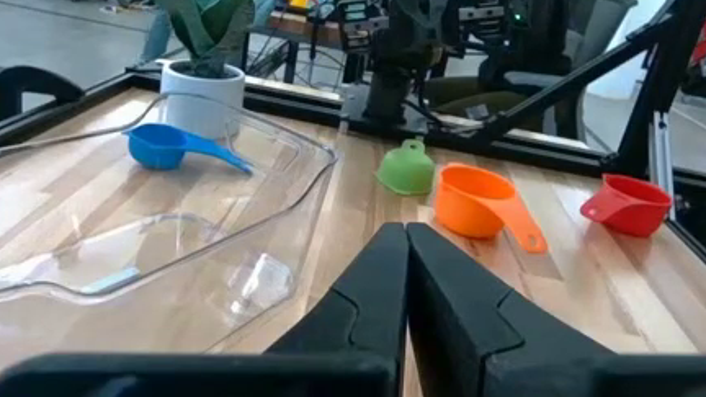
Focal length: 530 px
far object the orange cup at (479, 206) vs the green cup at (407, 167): The green cup
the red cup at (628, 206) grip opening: 8.1 centimetres
